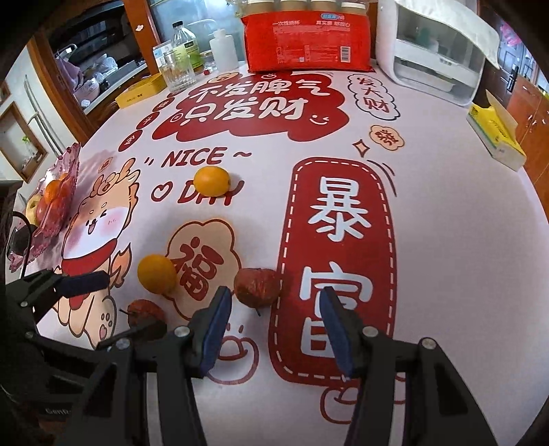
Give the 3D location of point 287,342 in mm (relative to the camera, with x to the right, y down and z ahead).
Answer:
(8, 74, 133)

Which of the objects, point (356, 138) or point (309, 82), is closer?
point (356, 138)

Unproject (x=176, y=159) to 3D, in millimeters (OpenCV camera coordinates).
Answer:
(-131, -102, 243)

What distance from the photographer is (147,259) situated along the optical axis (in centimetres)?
14.6

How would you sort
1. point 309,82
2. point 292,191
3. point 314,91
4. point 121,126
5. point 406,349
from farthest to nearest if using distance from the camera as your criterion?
point 121,126
point 309,82
point 314,91
point 292,191
point 406,349

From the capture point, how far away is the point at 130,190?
229 mm

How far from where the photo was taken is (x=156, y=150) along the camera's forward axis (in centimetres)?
26.3

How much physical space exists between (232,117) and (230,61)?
0.31 m

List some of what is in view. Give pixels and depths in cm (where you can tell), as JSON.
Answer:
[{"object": "printed red-and-white tablecloth", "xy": [446, 240], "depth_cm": 15.1}, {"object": "pink translucent fruit dish", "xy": [57, 192]}]

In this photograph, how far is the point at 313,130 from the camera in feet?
0.78

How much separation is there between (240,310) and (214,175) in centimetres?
11.9

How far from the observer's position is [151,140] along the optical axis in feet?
0.93

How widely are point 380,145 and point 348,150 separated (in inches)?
1.86

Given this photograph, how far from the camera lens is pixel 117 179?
249 mm

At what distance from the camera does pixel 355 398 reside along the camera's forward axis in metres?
0.11

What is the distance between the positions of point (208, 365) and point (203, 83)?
0.55 metres

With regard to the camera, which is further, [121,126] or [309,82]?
[121,126]

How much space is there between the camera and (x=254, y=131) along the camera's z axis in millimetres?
248
